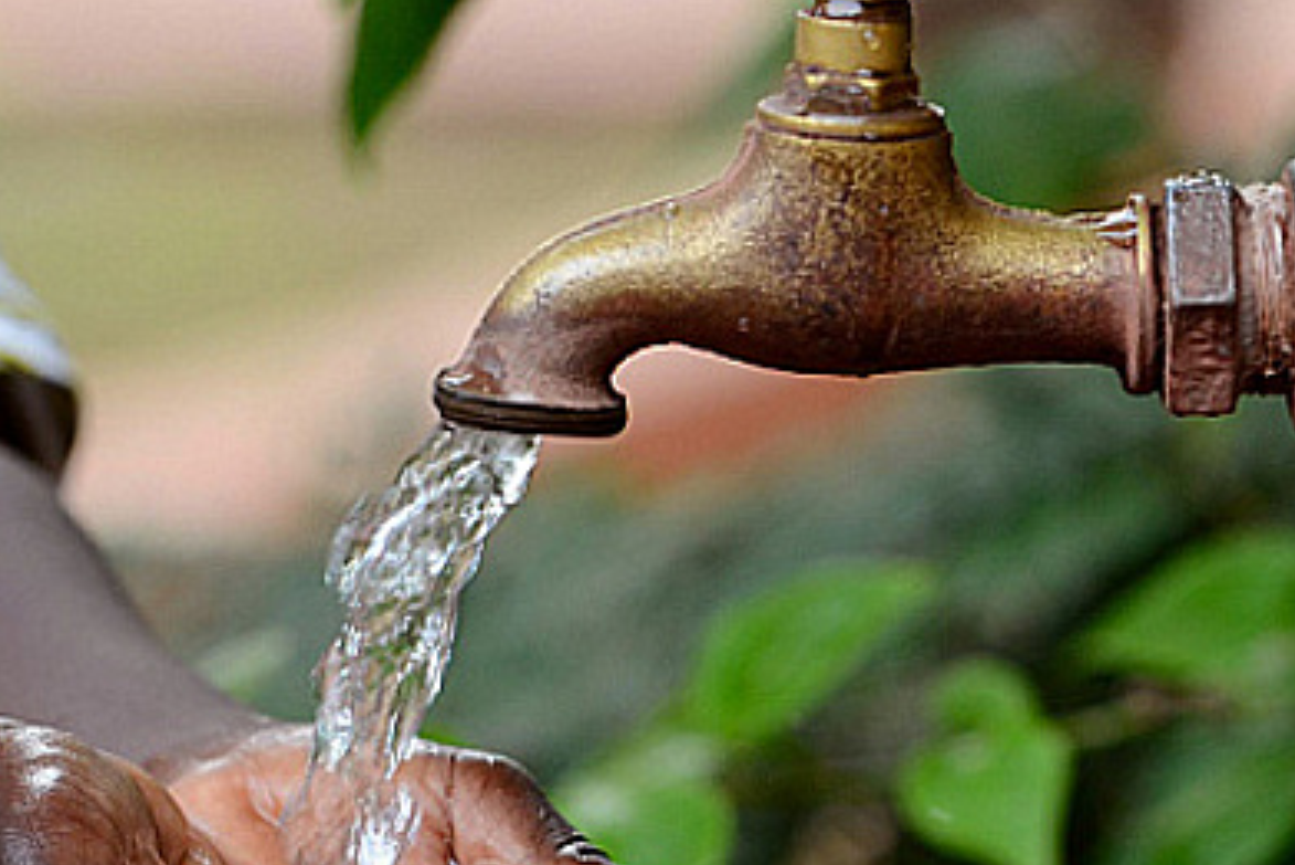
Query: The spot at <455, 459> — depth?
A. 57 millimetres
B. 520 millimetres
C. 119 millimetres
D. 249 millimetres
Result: B
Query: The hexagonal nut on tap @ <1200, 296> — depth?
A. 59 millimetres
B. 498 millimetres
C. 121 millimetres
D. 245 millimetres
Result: B
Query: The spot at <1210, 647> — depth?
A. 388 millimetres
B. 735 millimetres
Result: B
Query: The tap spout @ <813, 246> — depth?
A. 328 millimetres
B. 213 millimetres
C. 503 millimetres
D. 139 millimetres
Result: C
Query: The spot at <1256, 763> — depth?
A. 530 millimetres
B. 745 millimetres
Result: B
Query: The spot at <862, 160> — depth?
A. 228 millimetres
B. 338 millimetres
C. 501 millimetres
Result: C
